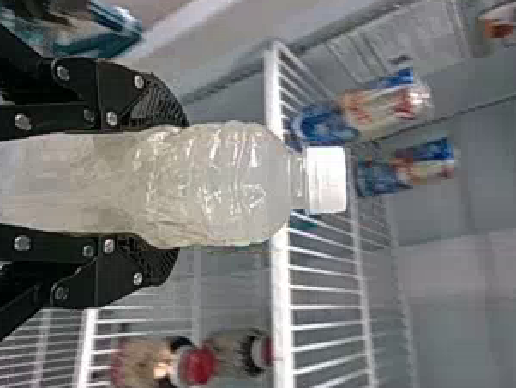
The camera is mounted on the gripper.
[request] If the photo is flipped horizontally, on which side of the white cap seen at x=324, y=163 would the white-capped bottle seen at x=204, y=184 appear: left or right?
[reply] right
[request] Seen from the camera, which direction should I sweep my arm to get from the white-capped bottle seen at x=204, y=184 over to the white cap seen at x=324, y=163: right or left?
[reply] right
